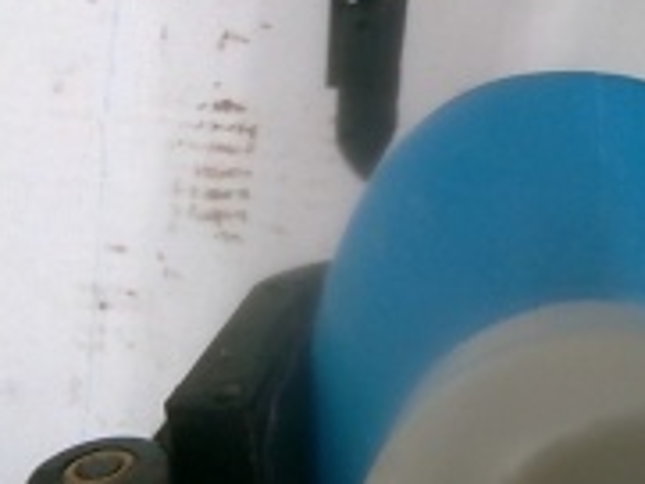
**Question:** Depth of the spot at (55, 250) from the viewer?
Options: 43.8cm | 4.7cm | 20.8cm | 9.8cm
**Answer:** 43.8cm

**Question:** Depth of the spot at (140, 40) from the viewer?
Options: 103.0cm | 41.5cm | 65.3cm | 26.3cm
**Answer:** 41.5cm

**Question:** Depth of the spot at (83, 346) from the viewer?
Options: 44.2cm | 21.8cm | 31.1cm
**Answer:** 44.2cm

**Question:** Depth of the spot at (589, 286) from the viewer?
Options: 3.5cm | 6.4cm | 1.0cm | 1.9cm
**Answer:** 6.4cm

